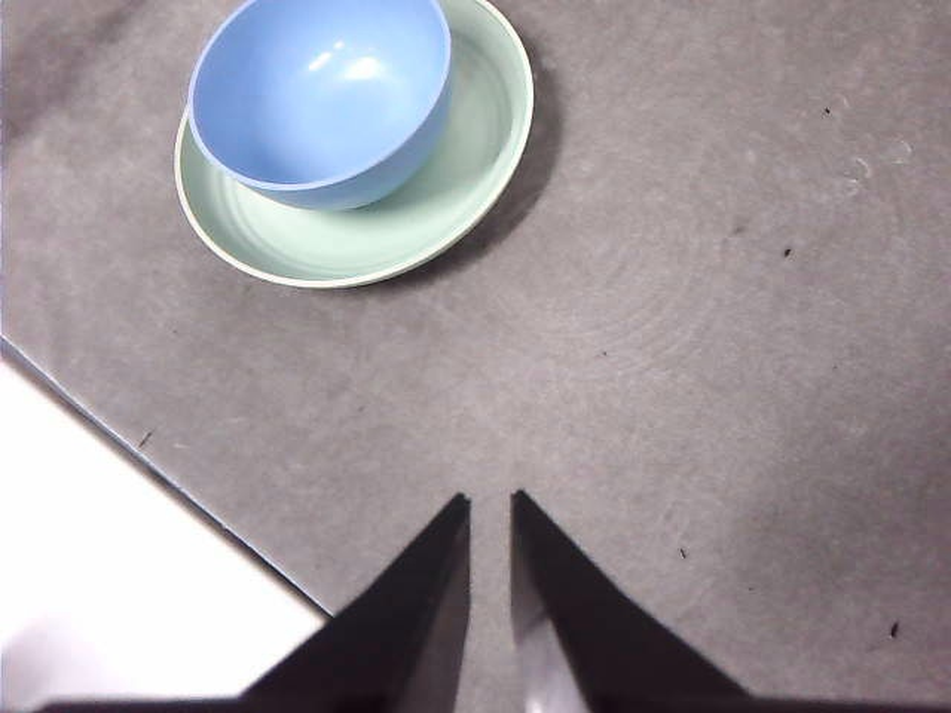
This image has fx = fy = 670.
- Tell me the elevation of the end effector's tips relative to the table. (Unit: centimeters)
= 17.9
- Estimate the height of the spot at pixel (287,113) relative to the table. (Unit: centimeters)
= 1.8
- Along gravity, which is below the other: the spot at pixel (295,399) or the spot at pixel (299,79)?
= spot at pixel (295,399)
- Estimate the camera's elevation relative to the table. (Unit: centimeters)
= 30.3
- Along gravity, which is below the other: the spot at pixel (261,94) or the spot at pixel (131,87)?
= spot at pixel (131,87)
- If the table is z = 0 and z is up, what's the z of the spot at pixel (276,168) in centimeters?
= 2.1
